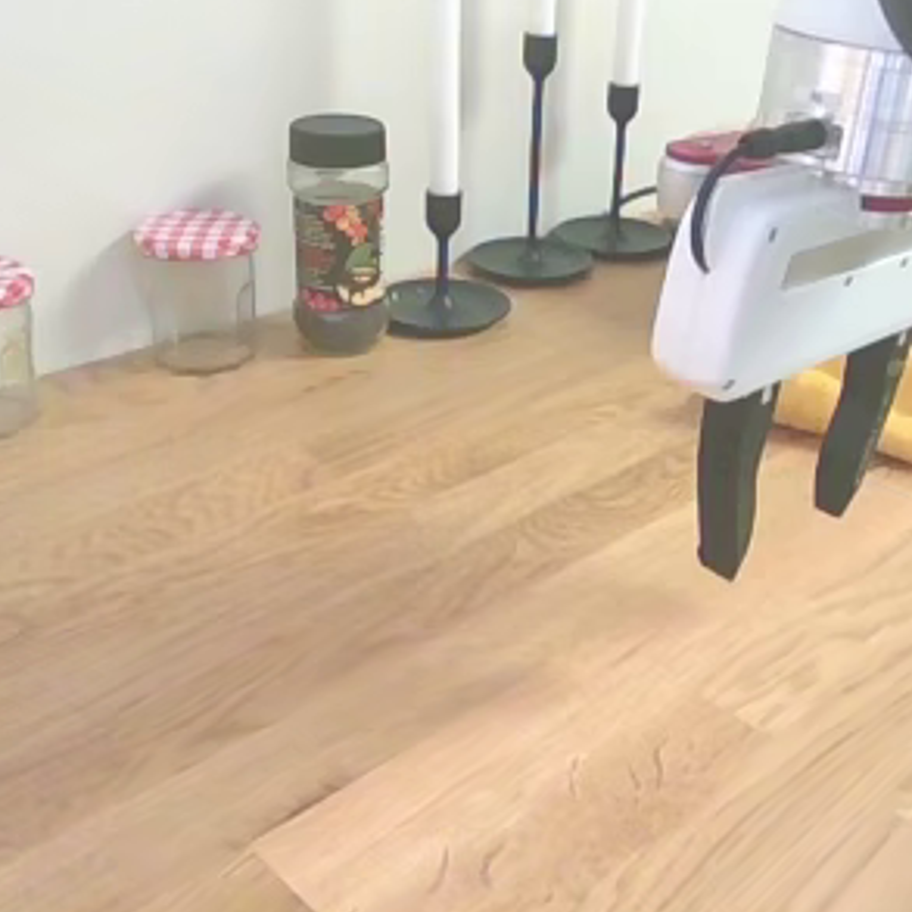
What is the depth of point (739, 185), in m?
0.43
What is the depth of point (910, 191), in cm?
46.5
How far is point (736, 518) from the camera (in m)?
0.51
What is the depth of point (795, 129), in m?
0.44
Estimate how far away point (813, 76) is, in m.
0.45
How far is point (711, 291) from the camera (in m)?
0.43
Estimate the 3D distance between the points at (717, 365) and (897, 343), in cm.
14.9
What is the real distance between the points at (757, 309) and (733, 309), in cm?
1.4
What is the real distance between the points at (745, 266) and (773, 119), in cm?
7.6
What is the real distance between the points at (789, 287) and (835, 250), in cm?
3.4
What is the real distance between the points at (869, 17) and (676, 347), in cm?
13.5
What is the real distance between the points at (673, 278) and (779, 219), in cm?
4.3
